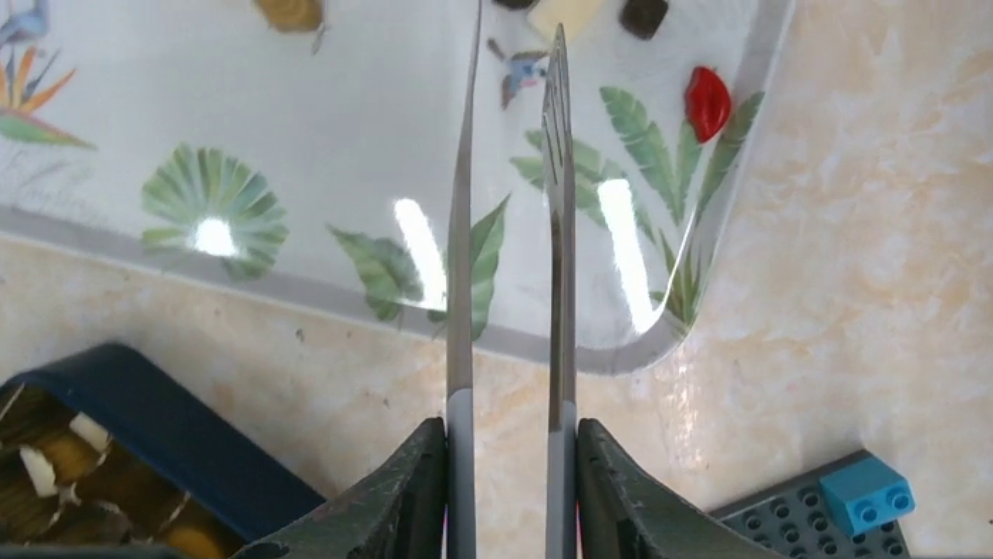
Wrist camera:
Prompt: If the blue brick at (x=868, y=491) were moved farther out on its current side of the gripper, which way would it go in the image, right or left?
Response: right

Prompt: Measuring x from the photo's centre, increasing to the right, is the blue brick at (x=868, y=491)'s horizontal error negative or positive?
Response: positive

